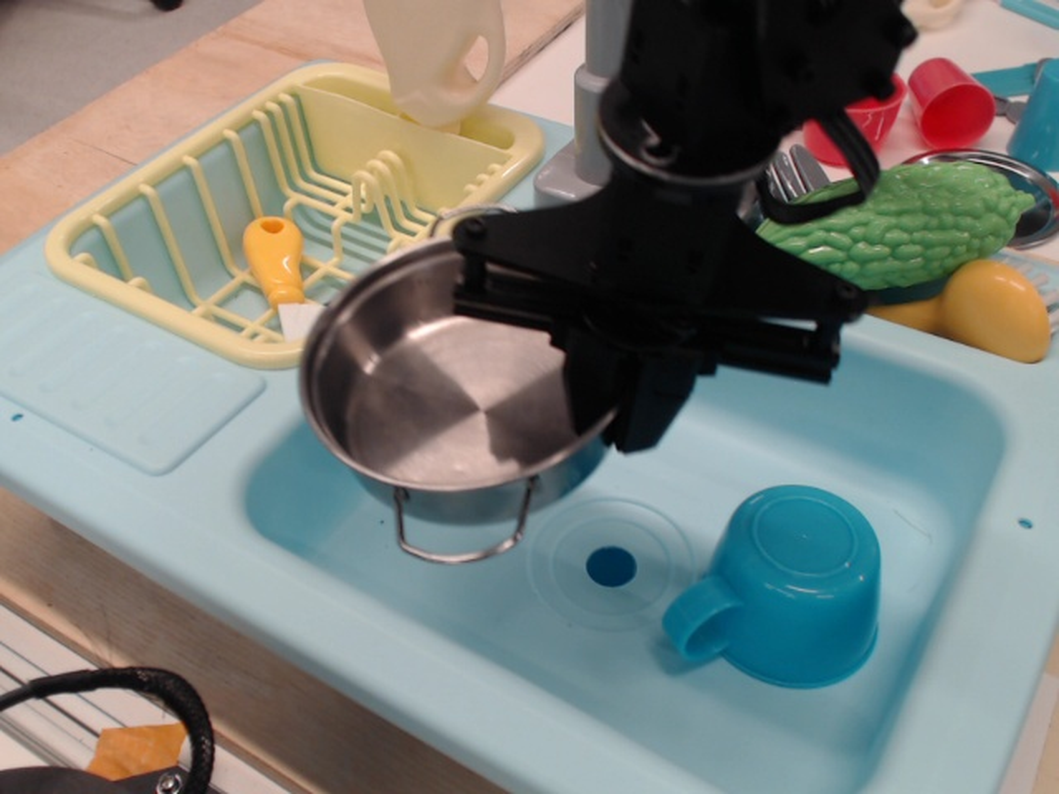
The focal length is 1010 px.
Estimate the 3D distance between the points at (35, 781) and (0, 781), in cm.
0.9
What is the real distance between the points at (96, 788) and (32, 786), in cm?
1.7
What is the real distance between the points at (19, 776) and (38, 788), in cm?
0.7
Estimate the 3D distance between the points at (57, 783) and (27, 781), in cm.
0.8
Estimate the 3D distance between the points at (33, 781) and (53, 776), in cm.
0.5
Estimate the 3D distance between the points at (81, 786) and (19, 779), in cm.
1.7
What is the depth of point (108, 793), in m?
0.260
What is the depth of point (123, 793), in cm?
26.0
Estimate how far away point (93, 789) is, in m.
0.260
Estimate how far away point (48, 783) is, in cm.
26.2
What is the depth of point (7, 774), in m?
0.264
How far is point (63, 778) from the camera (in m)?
0.263
